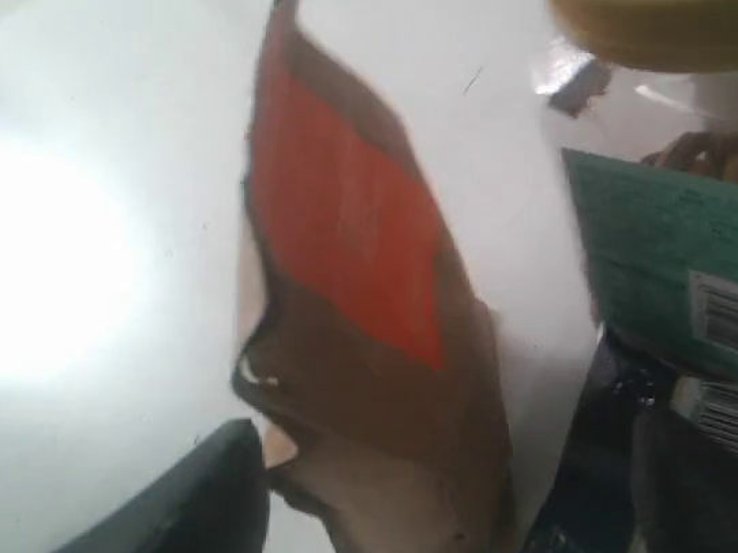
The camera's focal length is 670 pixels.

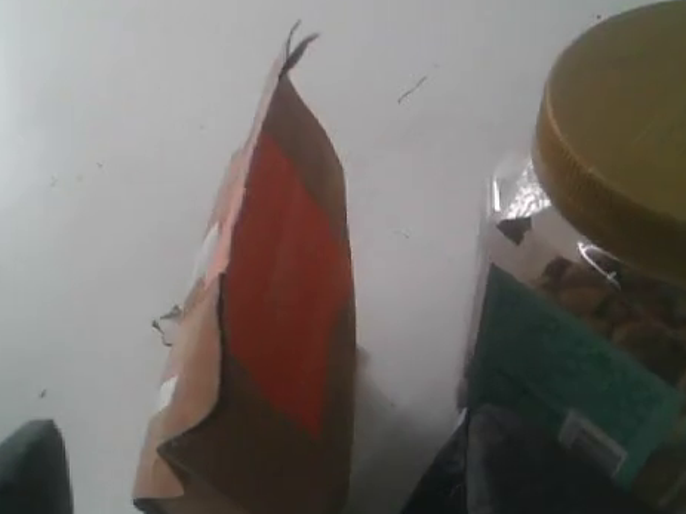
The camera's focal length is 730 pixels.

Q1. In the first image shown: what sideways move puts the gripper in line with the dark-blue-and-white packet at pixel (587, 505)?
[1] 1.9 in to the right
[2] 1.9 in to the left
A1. 1

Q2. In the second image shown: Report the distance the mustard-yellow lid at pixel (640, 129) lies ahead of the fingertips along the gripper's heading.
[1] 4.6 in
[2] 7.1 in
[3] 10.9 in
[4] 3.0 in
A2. 4

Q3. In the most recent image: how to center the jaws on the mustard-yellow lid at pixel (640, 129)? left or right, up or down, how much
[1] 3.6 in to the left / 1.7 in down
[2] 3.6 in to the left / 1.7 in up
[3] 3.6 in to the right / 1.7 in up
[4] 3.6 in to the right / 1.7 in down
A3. 3

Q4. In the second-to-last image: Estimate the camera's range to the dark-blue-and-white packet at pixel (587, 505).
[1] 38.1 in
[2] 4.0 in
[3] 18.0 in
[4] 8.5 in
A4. 4

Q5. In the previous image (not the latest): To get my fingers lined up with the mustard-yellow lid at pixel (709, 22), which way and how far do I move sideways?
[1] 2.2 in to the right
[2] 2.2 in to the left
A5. 1

